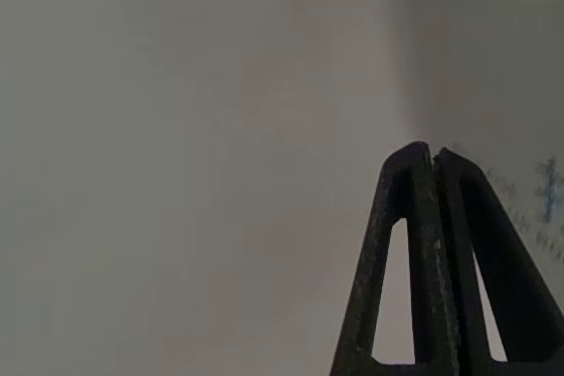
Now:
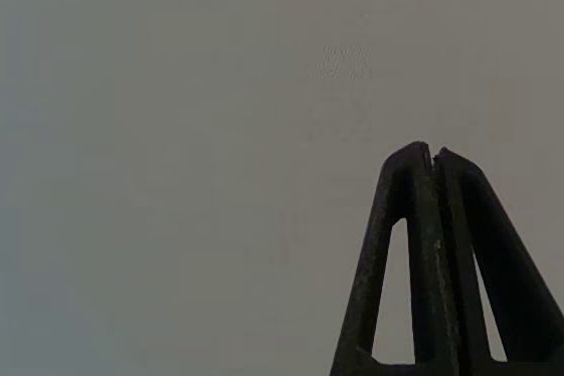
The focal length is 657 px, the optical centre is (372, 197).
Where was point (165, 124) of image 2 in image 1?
out of view
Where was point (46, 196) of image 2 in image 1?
out of view
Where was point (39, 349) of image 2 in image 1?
out of view
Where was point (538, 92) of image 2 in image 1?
out of view
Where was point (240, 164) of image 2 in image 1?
out of view
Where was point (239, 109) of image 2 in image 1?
out of view
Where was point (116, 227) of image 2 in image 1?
out of view
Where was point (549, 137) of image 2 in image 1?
out of view
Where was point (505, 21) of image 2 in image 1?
out of view
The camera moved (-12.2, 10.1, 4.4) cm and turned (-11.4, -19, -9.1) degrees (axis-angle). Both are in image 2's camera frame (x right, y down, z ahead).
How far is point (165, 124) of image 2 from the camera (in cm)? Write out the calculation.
In image 1: out of view, so can't triangulate
Depth ≈ 29.7 cm
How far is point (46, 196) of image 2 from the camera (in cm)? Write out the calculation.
In image 1: out of view, so can't triangulate
Depth ≈ 32.6 cm
